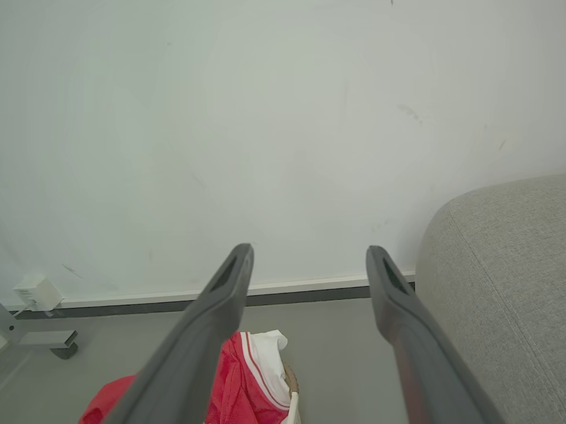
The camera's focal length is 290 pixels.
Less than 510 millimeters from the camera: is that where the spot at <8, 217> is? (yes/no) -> No.
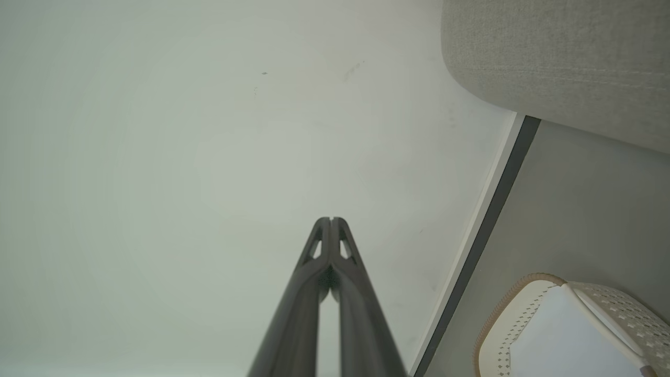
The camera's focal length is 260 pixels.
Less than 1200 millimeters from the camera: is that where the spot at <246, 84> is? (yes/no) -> Yes.
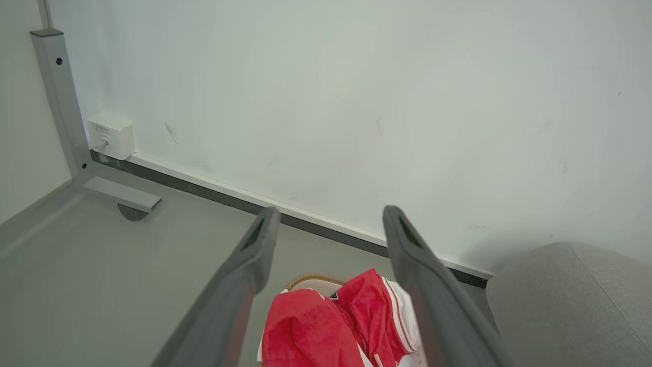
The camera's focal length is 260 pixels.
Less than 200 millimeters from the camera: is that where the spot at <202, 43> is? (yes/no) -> No.
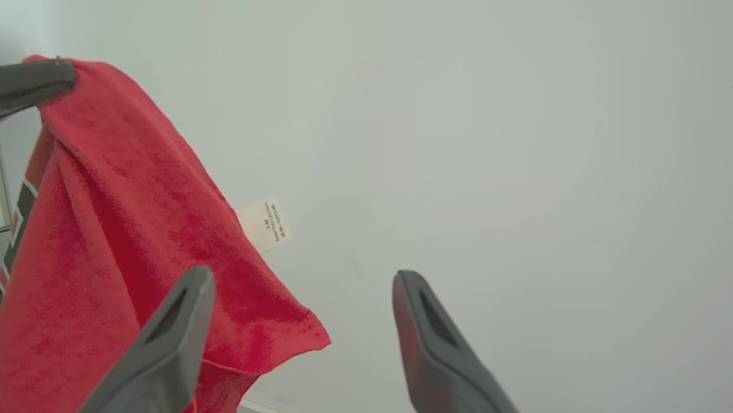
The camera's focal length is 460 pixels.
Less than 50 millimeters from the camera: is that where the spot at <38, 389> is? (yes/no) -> No.
